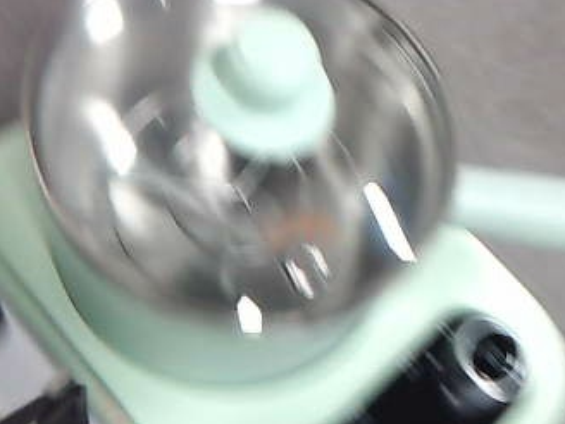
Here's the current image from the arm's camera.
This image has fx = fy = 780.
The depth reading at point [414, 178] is 305 mm.
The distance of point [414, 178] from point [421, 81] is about 40 mm.
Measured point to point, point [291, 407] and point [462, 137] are 226 mm apart.
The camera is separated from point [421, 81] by 313 mm.
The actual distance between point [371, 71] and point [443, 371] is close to 137 mm.
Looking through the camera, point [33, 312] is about 326 mm away.
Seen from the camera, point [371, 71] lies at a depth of 316 mm.
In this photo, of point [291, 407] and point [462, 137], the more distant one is point [462, 137].
